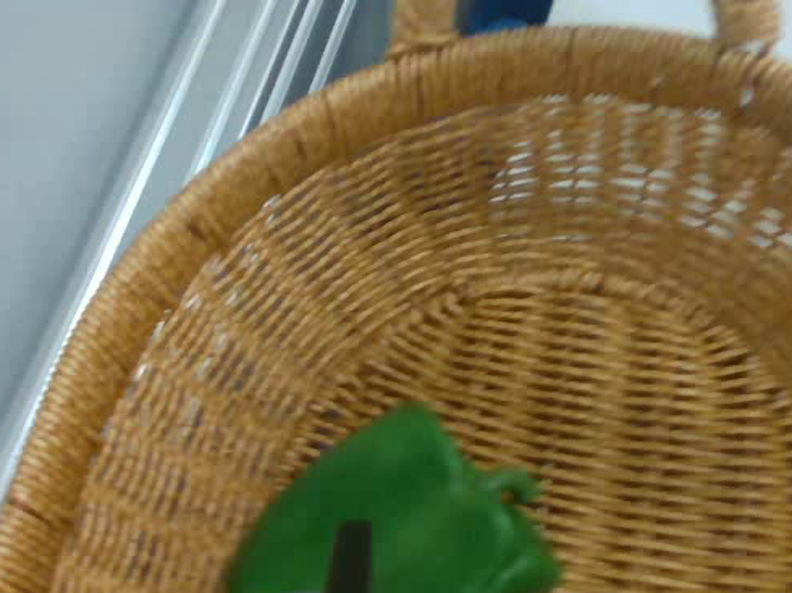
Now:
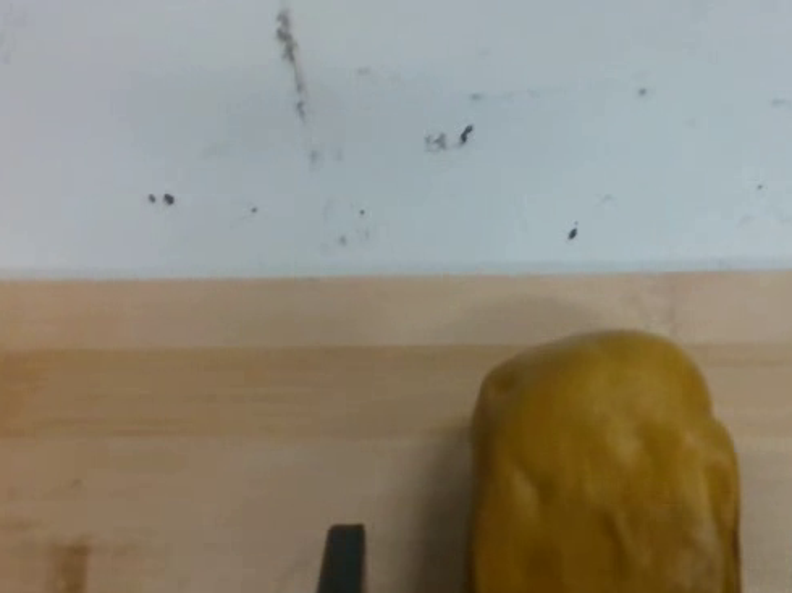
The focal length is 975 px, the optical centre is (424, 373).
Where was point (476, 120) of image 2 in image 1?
out of view
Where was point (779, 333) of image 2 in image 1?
out of view
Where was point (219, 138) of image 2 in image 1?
out of view
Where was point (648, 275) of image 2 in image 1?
out of view
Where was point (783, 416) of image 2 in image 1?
out of view
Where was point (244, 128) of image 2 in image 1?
out of view
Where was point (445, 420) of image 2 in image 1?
out of view
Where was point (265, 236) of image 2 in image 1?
out of view
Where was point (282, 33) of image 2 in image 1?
out of view
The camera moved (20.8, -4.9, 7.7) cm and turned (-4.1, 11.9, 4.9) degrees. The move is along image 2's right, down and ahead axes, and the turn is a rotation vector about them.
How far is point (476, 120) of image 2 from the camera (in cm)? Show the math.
Match in image 1: out of view, so can't triangulate
Estimated depth ≈ 28.9 cm
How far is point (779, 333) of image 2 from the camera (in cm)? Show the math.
Match in image 1: out of view, so can't triangulate
Estimated depth ≈ 24.6 cm
